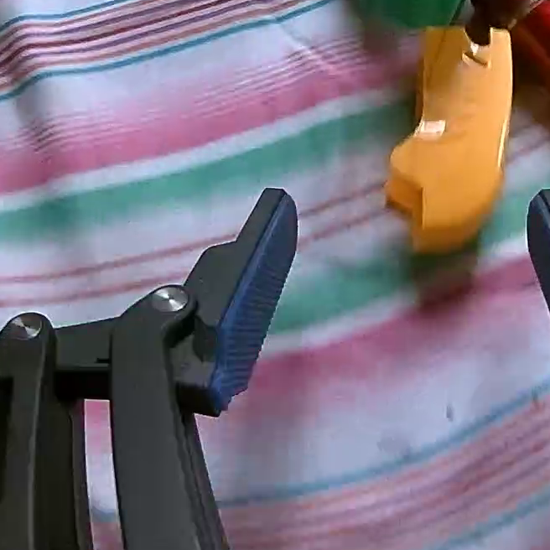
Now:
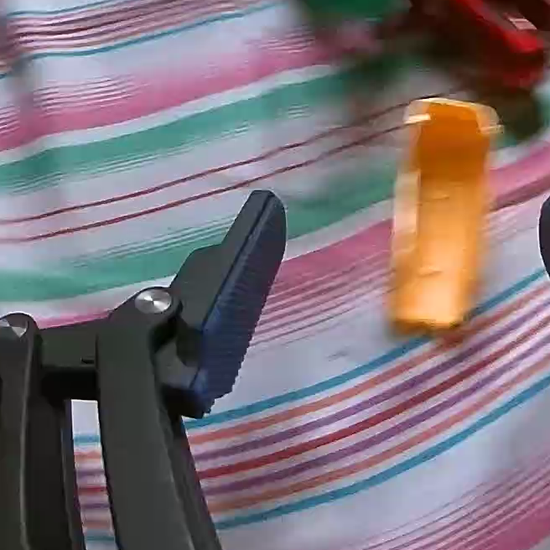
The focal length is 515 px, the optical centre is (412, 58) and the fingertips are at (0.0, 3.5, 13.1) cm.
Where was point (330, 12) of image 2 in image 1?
[385, 22]
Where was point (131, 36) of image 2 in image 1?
[151, 47]
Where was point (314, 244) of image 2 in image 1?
[365, 319]
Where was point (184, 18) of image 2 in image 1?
[212, 23]
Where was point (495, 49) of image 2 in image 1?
out of view
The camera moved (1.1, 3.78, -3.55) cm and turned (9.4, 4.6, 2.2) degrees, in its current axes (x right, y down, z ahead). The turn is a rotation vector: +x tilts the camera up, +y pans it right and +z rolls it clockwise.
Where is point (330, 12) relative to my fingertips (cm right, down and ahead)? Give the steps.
In image 1: (385, 22)
Lens distortion: small
With the camera's turn undone = (385, 22) rotated by (-9.4, -4.6, -2.2) degrees = (343, 109)
Parallax in y = 109 - 12 = 97 px
Pixels from centre = 109 - 58 = 51 px
Depth = (focal length * move down - pixels from centre * move ahead) / parallax = (515 * 3.78 - 51 * (-3.55)) / 97 = (1946.7 - (-181.05)) / 97 = 2127.75 / 97 = 21.9 cm
Right of the camera = (x - centre x) * depth / focal length = (330 - 412) * 21.9 / 515 = -3.5 cm
Down from the camera = (y - centre y) * depth / focal length = (12 - 58) * 21.9 / 515 = -2.0 cm
Offset = (right, down, depth) - fingertips = (-3.5, -2.0, 21.9) - (0.0, 3.5, 13.1) = (-3.5, -5.5, 8.8) cm
Between the fingers? no
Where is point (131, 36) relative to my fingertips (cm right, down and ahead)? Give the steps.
In image 1: (151, 47)
Lens distortion: significant, but it mostly cancels in the depth
With the camera's turn undone = (151, 47) rotated by (-9.4, -4.6, -2.2) degrees = (95, 145)
Parallax in y = 145 - 36 = 109 px
Pixels from centre = 145 - 58 = 87 px
Depth = (focal length * move down - pixels from centre * move ahead) / parallax = (515 * 3.78 - 87 * (-3.55)) / 109 = (1946.7 - (-308.85)) / 109 = 2255.55 / 109 = 20.7 cm
Right of the camera: about -12.6 cm
Down from the camera: about -1.0 cm
Offset = (right, down, depth) - fingertips = (-12.6, -1.0, 20.7) - (0.0, 3.5, 13.1) = (-12.6, -4.5, 7.6) cm
Between the fingers? no
